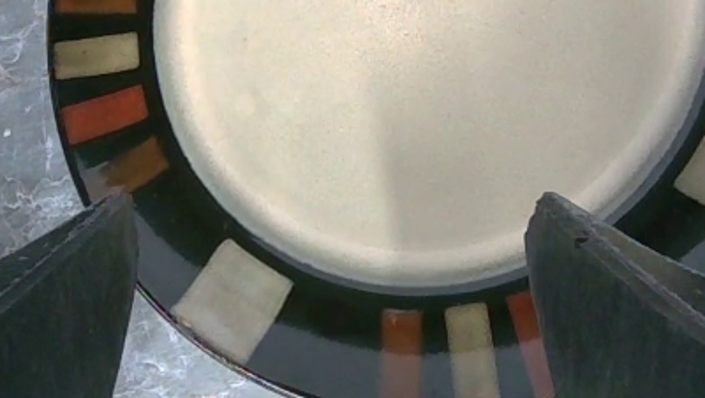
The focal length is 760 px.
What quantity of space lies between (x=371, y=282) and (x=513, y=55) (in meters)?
0.073

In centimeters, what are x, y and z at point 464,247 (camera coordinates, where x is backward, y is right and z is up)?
(-20.8, 3.0, -1.3)

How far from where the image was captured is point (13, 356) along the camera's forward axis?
0.093 meters

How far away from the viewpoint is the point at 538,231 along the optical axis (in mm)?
142

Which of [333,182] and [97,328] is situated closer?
[97,328]

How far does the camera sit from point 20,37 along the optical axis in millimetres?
268

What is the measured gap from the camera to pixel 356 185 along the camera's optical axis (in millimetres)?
219

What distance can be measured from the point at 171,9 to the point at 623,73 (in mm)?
135

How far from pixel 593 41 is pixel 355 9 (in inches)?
2.65

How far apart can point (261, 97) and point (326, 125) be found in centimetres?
2.3

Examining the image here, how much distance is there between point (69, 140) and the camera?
9.03 inches

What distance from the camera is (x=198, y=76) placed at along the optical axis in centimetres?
23.3

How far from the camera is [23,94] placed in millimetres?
268

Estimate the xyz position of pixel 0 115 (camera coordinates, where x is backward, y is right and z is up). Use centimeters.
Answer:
(-27.1, -12.7, 3.0)

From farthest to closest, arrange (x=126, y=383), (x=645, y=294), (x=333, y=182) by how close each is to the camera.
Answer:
1. (x=126, y=383)
2. (x=333, y=182)
3. (x=645, y=294)

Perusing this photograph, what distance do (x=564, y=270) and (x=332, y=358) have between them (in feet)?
0.309

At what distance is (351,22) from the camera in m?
0.219

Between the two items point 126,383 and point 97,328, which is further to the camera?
point 126,383

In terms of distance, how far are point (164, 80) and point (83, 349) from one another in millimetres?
132

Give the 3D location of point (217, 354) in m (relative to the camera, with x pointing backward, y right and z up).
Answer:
(-0.212, -0.037, -0.042)

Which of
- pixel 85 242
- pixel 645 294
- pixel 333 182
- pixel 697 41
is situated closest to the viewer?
pixel 645 294

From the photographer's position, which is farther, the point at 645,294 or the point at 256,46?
the point at 256,46

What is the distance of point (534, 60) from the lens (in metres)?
0.203
